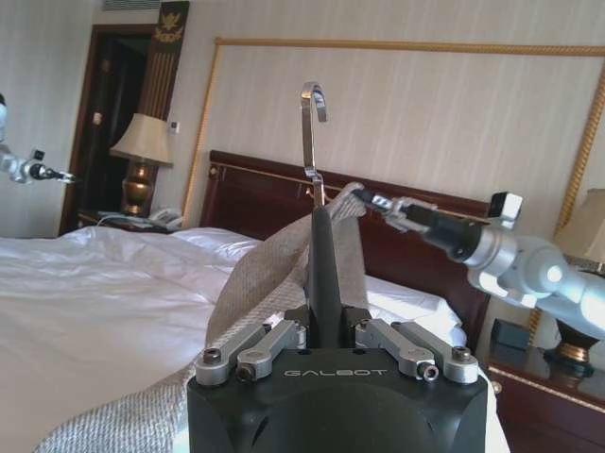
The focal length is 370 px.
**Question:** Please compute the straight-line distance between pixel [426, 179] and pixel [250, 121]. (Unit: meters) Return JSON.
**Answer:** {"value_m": 1.26}

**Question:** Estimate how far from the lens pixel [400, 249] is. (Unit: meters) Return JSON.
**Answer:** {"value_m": 2.06}

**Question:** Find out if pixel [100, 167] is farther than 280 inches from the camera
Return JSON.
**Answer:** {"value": false}

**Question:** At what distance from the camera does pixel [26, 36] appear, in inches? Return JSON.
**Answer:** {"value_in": 118}

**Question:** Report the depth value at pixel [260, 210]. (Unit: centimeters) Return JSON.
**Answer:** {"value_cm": 247}

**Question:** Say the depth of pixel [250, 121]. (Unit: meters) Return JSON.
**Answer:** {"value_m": 2.57}

